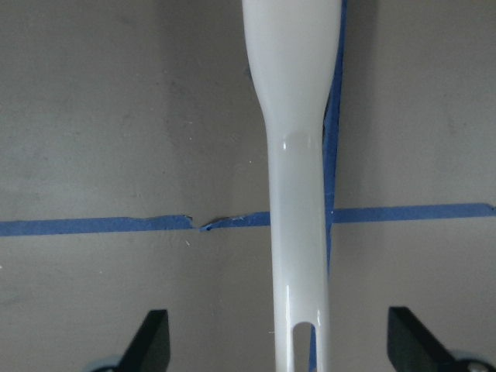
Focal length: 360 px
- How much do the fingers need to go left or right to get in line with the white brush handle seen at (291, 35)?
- 4 mm right
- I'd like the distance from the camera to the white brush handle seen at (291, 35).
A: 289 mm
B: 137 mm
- B: 137 mm
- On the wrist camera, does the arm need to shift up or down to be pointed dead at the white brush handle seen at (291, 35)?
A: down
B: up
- B: up
